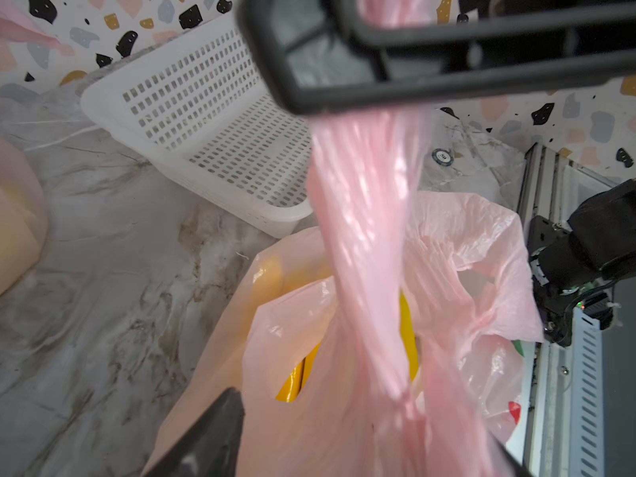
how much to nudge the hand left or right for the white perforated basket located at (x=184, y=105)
20.7 cm to the left
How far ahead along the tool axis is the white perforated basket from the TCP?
34.2 cm
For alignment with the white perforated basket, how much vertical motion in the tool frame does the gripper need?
8.7 cm up
